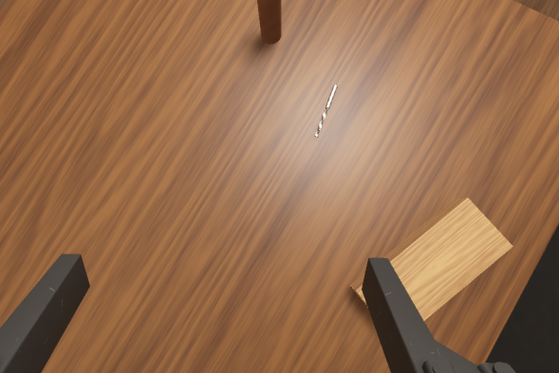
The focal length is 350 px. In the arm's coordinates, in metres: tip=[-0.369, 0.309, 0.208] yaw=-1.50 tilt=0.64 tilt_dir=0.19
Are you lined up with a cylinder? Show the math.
Cylinder: pixel (268, 2)
Where the gripper would land if it went straight down: (261, 243)
Offset right in the image ≈ 0.009 m
Offset up in the image ≈ 0.200 m
Image right, in the arm's axes = (cos(yaw), sin(yaw)) = (cos(-1.50), sin(-1.50)) = (0.071, -0.997)
Image up, in the arm's axes = (-sin(yaw), cos(yaw)) = (0.997, 0.071)
Move = offset right * image right + offset up * image up = 0.009 * (0.071, -0.997) + 0.200 * (0.997, 0.071) = (0.200, 0.005) m
Goal = tip + move = (-0.369, 0.309) + (0.200, 0.005) = (-0.169, 0.314) m
Distance to move = sqrt(0.200^2 + 0.005^2) = 0.200 m
Lined up (within 0.02 m)? 0.200 >= 0.02, so no
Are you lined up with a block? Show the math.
Block: pixel (444, 255)
Where the gripper would land if it went straight down: (261, 243)
Offset right in the image ≈ 0.155 m
Offset up in the image ≈ -0.007 m
Image right, in the arm's axes = (cos(yaw), sin(yaw)) = (cos(-1.50), sin(-1.50)) = (0.071, -0.997)
Image up, in the arm's axes = (-sin(yaw), cos(yaw)) = (0.997, 0.071)
Move = offset right * image right + offset up * image up = 0.155 * (0.071, -0.997) + (-0.007) * (0.997, 0.071) = (0.004, -0.155) m
Goal = tip + move = (-0.369, 0.309) + (0.004, -0.155) = (-0.365, 0.154) m
Distance to move = sqrt(0.004^2 + (-0.155)^2) = 0.155 m
Lined up (within 0.02 m)? 0.155 >= 0.02, so no
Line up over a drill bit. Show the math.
Drill bit: pixel (326, 108)
Where the gripper would land if it went straight down: (261, 243)
Offset right in the image ≈ 0.063 m
Offset up in the image ≈ 0.129 m
Image right, in the arm's axes = (cos(yaw), sin(yaw)) = (cos(-1.50), sin(-1.50)) = (0.071, -0.997)
Image up, in the arm's axes = (-sin(yaw), cos(yaw)) = (0.997, 0.071)
Move = offset right * image right + offset up * image up = 0.063 * (0.071, -0.997) + 0.129 * (0.997, 0.071) = (0.133, -0.054) m
Goal = tip + move = (-0.369, 0.309) + (0.133, -0.054) = (-0.236, 0.255) m
Distance to move = sqrt(0.133^2 + (-0.054)^2) = 0.144 m
Lined up before the move (within 0.02 m)? 0.144 >= 0.02, so no
